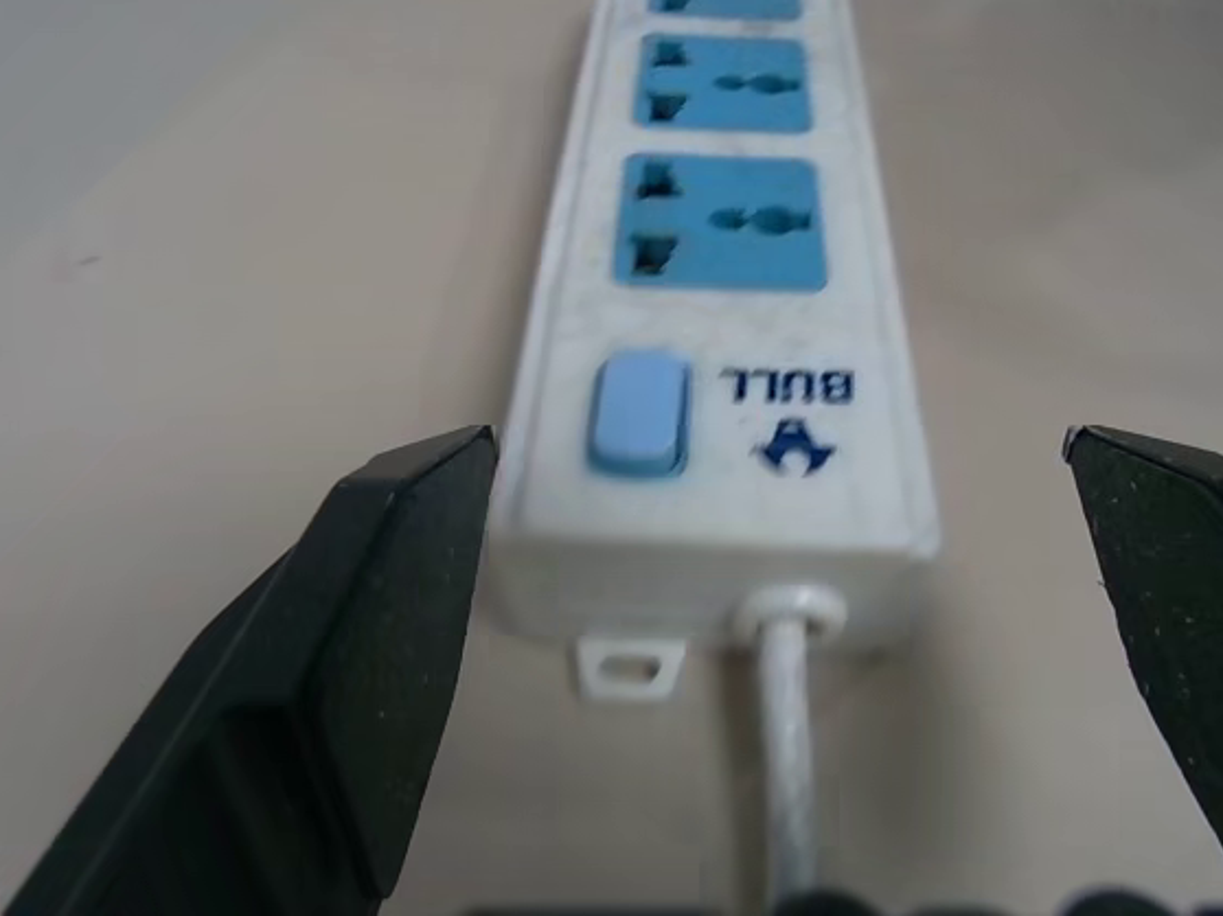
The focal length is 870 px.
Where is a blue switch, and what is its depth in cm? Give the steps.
Location: (638, 432)
Edges: (593, 412), (687, 416)
Apparent span = sqrt((687 - 593)^2 + (416 - 412)^2) = 94 px
True span ≈ 1.2 cm
Depth = focal length * true span / apparent span = 870 * 1.2 / 94 = 11.1 cm
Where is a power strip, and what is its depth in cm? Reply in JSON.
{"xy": [715, 432], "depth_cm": 11.7}
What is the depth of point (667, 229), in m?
0.143
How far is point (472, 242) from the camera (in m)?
0.190
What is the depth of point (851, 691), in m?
0.127
